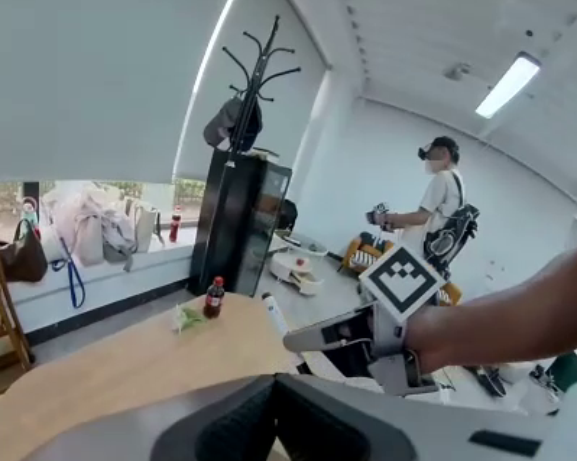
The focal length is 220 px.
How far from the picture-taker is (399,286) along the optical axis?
0.677 feet

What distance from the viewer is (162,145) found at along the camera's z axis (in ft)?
3.91

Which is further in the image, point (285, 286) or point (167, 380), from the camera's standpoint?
point (285, 286)

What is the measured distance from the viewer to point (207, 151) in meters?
1.54

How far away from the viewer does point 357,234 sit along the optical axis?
350.8cm

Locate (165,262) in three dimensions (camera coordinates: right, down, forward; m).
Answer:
(-0.794, 0.190, 1.275)

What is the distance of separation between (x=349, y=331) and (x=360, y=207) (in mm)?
3462

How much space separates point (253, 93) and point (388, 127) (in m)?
3.02

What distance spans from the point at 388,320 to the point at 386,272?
0.05 m

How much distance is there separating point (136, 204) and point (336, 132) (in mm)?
2883

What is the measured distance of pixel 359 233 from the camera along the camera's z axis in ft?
11.47

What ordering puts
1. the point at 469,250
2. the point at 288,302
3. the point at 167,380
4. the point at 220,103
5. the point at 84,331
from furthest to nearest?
the point at 469,250 → the point at 288,302 → the point at 220,103 → the point at 84,331 → the point at 167,380

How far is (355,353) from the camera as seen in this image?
23.7 cm

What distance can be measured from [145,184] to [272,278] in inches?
58.63

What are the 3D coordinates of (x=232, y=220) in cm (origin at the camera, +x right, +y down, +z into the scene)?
(-32.5, -6.3, 124.5)

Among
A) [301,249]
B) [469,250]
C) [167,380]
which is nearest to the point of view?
[167,380]

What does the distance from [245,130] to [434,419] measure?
119.2cm

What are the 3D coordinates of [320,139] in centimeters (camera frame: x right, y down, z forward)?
(40.8, -116.3, 274.1)

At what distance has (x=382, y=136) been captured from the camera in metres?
3.31

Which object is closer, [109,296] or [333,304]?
[109,296]

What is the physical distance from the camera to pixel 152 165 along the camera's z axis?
3.881 feet

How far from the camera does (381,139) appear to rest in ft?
10.91

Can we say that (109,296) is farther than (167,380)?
Yes
